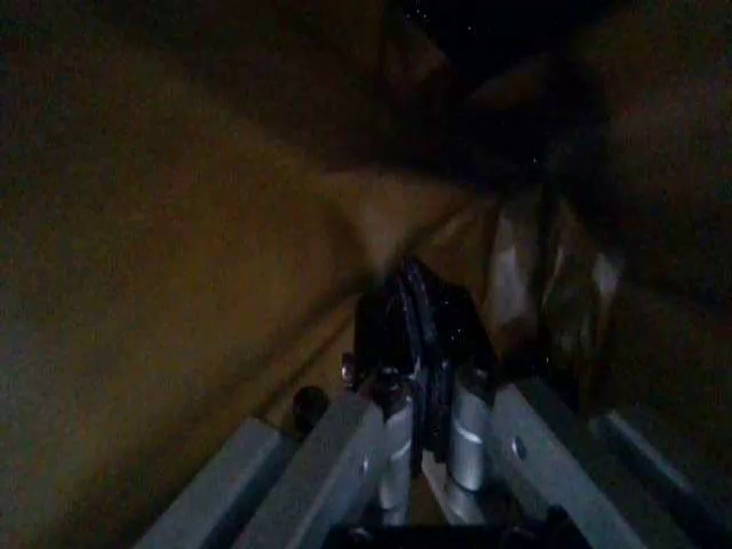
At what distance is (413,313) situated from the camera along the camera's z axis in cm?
12.0
